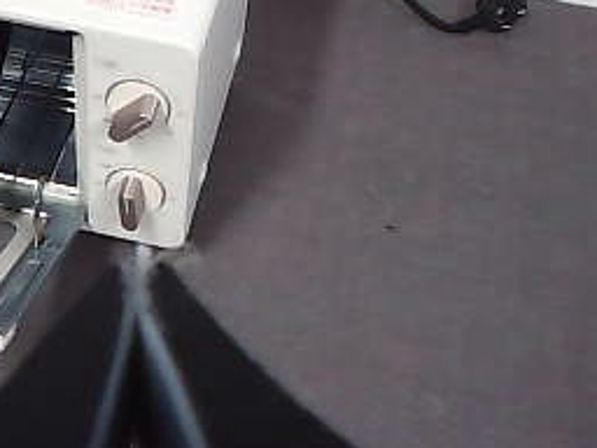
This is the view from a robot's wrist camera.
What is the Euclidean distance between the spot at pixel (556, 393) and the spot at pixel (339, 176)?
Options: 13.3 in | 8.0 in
8.0 in
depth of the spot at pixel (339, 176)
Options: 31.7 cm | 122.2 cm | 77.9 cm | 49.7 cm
77.9 cm
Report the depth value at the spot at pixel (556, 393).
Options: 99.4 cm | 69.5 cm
69.5 cm
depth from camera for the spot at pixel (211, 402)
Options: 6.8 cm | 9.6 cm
9.6 cm
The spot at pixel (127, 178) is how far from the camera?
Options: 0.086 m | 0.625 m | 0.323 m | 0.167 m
0.625 m
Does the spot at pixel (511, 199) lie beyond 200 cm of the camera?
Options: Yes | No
No
